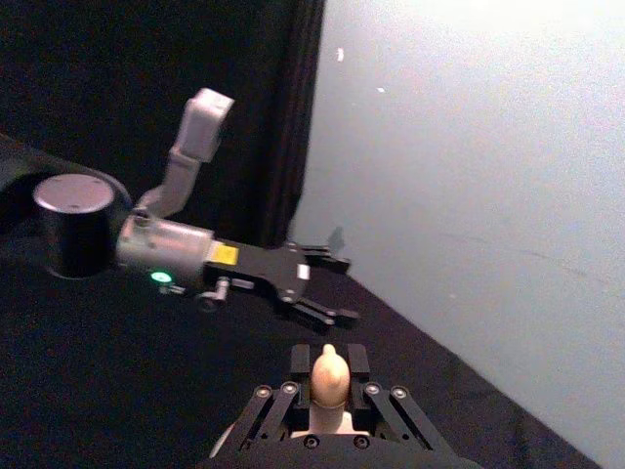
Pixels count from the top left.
Prompt: Would you say the surface at (501, 358) or the surface at (98, 439) is farther from the camera? Reply in plain English.
Response: In this photo, of the surface at (501, 358) and the surface at (98, 439), the more distant one is the surface at (501, 358).

Prompt: Please verify whether the lens is less than 50 centimeters from the surface at (57, 37). Answer yes or no.
Response: No.

Prompt: Estimate the real-world distance between the surface at (387, 117) and the surface at (580, 426). Give it in centimetres. Reply in plain English.
Response: As the crow flies, the surface at (387, 117) to the surface at (580, 426) is 54.0 centimeters.

Prompt: Range to the surface at (216, 251)? Give it in centimetres. Reply in plain English.
Response: Looking through the camera, the surface at (216, 251) is about 36.1 centimeters away.

